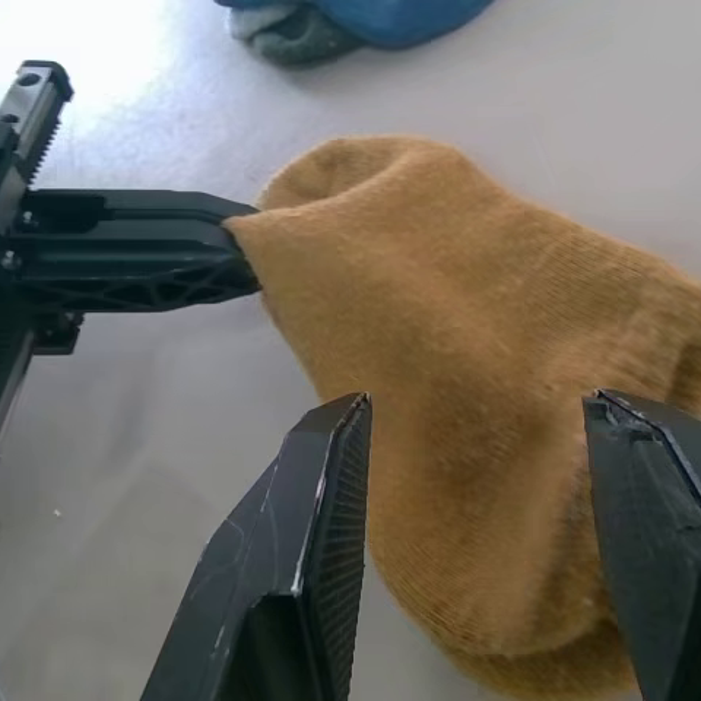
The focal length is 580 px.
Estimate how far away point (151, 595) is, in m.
0.160
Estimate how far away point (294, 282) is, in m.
0.144
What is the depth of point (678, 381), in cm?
12.0
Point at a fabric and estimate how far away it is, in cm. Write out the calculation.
Position in the image: (422, 288)
Opposite edges: (374, 559), (555, 215)
Size in the image = sqrt((555 - 374)^2 + (559 - 215)^2) = 389 px
Actual size: about 9.0 cm
Depth = focal length * actual size / size in the image = 580 * 9.0 / 389 = 13.4 cm
